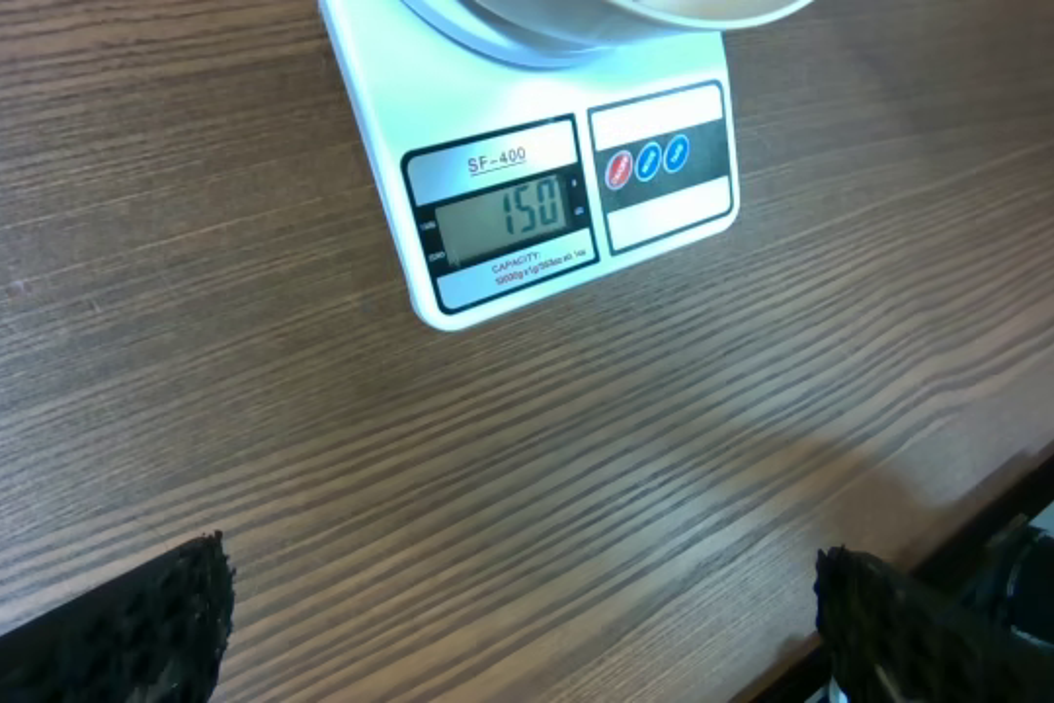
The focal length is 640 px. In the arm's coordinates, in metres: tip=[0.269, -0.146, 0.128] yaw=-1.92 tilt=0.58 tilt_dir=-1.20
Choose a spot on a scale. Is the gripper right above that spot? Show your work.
Scale: at (559, 165)
Where the gripper would land: (360, 418)
Gap right in the picture ≈ 0.067 m
Gap up in the picture ≈ 0.090 m
Picture right, in the arm's axes = (cos(yaw), sin(yaw)) = (cos(-1.92), sin(-1.92)) = (-0.342, -0.940)
Picture up, in the arm's axes = (-sin(yaw), cos(yaw)) = (0.940, -0.342)
Move = gap right × picture right + gap up × picture up = 0.067 × (-0.342, -0.940) + 0.090 × (0.940, -0.342) = (0.062, -0.094) m
New position = tip + move = (0.269, -0.146) + (0.062, -0.094) = (0.331, -0.240) m
Distance to move = √(0.062² + (-0.094)²) = 0.113 m
Lined up (within 0.02 m)? 0.113 ≥ 0.02, so no
